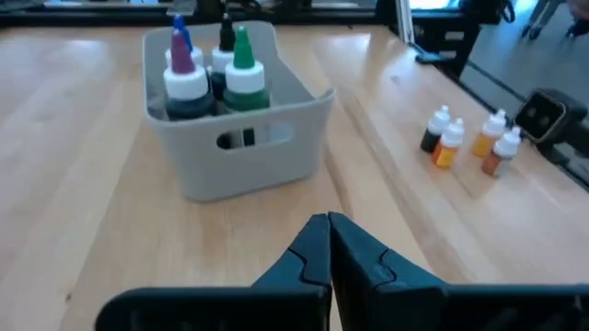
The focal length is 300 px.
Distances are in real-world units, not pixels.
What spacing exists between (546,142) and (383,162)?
0.570 ft

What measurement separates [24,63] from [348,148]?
49.4 centimetres

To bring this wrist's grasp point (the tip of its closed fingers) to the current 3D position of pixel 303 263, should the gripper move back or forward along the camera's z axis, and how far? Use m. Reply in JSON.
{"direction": "back", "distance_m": 0.042}

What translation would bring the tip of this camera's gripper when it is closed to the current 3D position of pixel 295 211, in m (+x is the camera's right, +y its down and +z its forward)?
(-0.011, 0.016, 0.138)

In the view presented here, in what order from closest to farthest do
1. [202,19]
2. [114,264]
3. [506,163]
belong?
[114,264]
[506,163]
[202,19]

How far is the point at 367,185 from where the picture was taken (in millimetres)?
274

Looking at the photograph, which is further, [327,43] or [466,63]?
[466,63]

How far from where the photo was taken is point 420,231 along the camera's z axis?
23.7 cm

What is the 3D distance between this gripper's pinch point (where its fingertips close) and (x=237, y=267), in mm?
121

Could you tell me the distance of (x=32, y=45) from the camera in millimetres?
492

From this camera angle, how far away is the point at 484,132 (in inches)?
11.77

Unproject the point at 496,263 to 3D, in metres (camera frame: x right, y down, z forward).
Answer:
(0.147, 0.070, 0.218)

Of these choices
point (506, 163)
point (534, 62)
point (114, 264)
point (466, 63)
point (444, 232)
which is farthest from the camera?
point (534, 62)

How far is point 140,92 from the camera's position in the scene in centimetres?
38.8

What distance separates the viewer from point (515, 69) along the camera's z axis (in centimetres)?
257.3

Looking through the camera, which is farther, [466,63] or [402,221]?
[466,63]

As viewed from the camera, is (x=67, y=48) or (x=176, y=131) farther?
(x=67, y=48)

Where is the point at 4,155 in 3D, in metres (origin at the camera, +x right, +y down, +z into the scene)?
(-0.281, -0.013, 0.284)

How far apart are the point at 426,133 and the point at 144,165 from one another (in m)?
0.278

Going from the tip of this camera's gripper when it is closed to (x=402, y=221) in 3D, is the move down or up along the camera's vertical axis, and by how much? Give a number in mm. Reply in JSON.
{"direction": "down", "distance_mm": 24}

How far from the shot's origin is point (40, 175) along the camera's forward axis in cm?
26.6

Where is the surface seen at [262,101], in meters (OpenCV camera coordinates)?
(-0.027, -0.052, 0.231)

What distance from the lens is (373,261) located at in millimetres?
69

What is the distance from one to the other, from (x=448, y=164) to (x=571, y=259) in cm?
11.7

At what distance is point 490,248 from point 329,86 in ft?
0.928

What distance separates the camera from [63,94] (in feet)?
1.232

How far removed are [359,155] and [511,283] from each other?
162 millimetres
